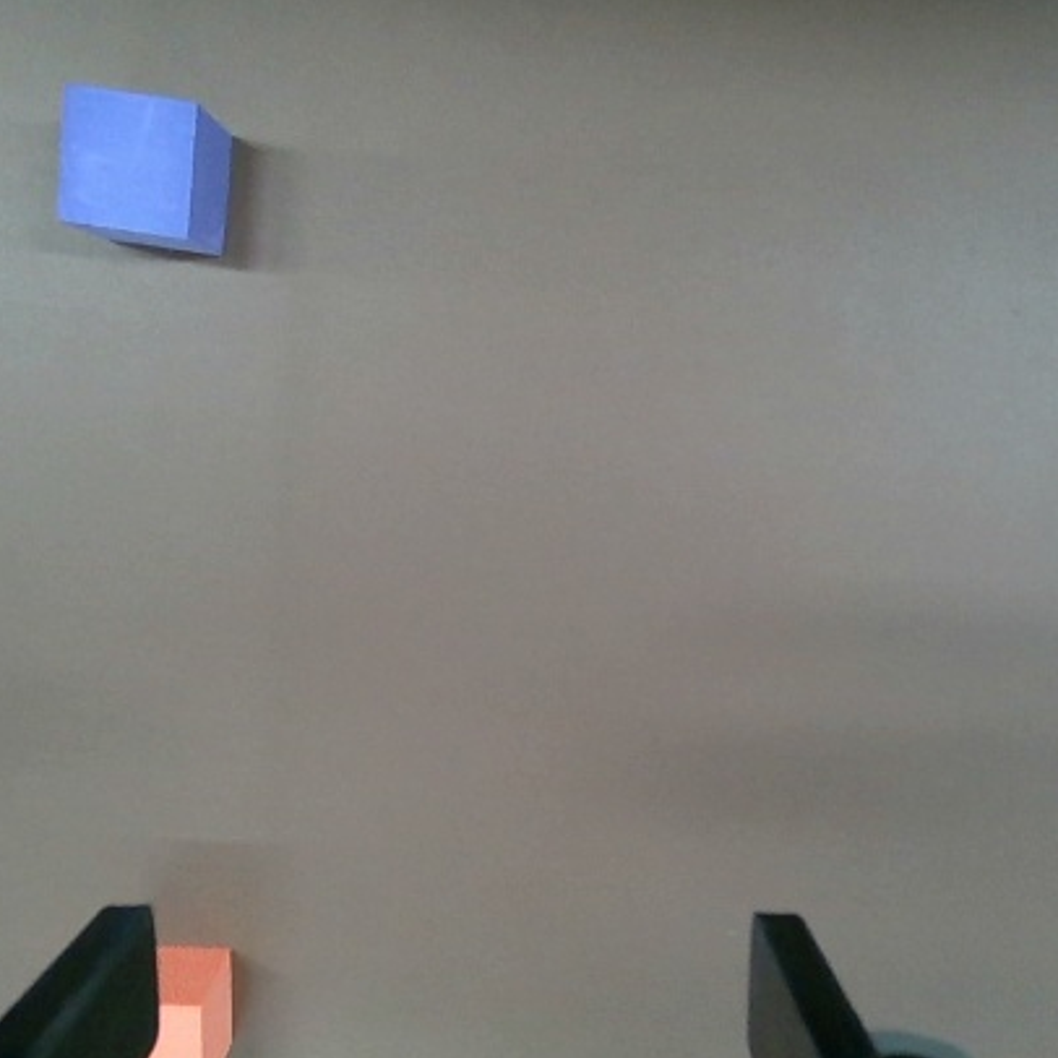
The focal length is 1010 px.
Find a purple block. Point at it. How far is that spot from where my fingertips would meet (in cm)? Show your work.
Where the fingertips would meet: pixel (464, 934), depth ≈ 16.4 cm
Purple block: pixel (144, 168), depth ≈ 45.4 cm
Forward = object depth − fingertip depth = 45.4 − 16.4 = 29.0 cm
Right of the fingertips ≈ -16.4 cm
Down from the fingertips ≈ -24.1 cm
Total distance = √(forward² + right² + down²) = √(29.0² + (-16.4)² + (-24.1)²) = 41.1 cm
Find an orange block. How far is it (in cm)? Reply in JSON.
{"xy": [186, 1028], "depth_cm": 53.3}
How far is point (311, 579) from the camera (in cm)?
55.1
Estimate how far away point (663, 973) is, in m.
0.598
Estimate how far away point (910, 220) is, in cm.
52.9
